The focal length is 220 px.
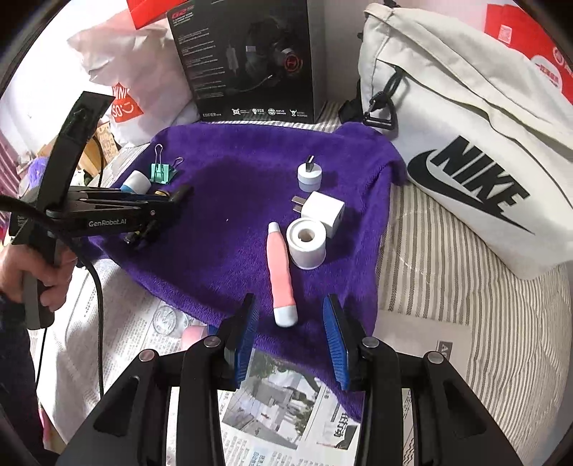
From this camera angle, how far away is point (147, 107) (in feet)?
0.83

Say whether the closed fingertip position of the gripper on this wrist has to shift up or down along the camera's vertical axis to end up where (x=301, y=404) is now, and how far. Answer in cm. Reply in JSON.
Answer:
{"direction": "down", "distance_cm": 7.9}

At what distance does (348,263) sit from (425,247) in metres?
0.08

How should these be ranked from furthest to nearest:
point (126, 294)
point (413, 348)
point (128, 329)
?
point (126, 294) > point (128, 329) > point (413, 348)

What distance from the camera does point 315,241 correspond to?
15.4 cm

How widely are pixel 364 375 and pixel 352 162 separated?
0.654 feet

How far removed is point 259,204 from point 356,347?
169 millimetres

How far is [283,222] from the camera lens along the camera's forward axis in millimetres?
200

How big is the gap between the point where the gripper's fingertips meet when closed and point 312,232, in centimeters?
5.7

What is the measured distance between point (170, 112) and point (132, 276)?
1.004 ft

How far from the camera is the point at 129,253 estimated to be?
0.616ft

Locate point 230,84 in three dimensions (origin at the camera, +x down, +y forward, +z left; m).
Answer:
(-0.240, 0.260, 0.092)

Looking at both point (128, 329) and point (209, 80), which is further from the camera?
point (209, 80)

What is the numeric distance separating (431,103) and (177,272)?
0.28m

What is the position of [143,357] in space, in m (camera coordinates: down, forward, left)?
(0.044, 0.062, 0.056)

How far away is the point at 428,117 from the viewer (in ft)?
0.45

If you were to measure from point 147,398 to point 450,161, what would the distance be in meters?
0.24

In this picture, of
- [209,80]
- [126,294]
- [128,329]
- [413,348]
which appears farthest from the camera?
[209,80]

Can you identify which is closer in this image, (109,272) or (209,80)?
(109,272)

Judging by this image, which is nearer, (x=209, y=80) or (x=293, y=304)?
(x=293, y=304)

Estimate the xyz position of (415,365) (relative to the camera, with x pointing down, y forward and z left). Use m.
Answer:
(0.048, 0.067, -0.049)

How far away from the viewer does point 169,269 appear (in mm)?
189

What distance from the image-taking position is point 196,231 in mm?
207

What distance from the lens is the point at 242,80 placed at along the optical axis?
0.821 ft

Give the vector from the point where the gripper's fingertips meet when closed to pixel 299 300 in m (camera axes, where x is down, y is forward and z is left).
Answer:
(0.007, 0.034, -0.005)

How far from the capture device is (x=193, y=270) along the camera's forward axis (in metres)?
0.19

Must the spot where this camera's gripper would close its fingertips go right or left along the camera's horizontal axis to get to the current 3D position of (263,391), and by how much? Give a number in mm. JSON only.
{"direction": "left", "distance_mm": 21}
